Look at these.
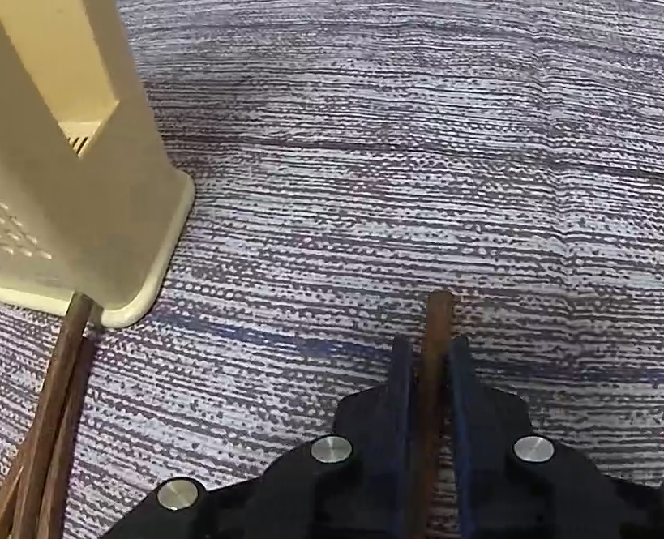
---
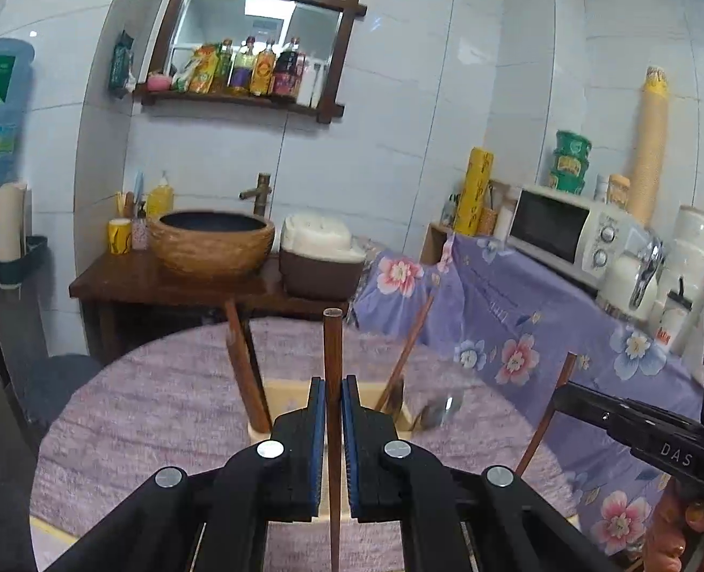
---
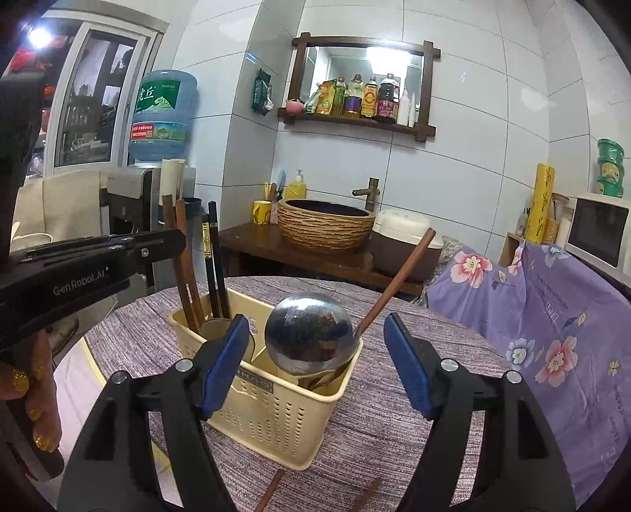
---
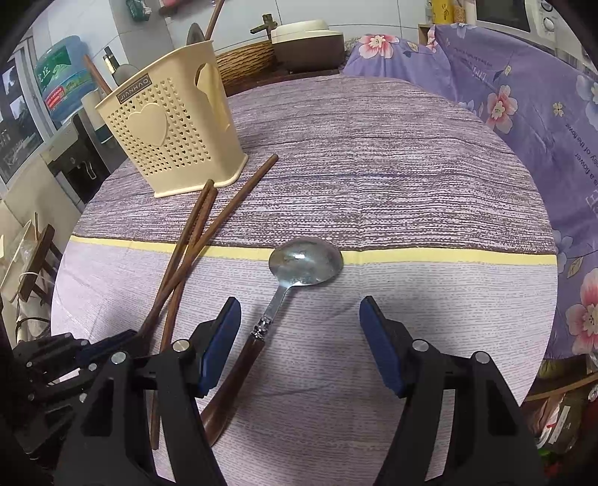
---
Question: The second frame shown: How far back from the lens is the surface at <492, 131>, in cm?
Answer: 129.4

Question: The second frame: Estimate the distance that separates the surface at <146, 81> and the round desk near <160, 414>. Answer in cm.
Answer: 107.2

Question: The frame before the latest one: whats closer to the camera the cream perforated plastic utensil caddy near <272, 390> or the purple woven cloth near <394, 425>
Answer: cream perforated plastic utensil caddy

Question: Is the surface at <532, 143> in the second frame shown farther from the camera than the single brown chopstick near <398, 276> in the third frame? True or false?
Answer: True.

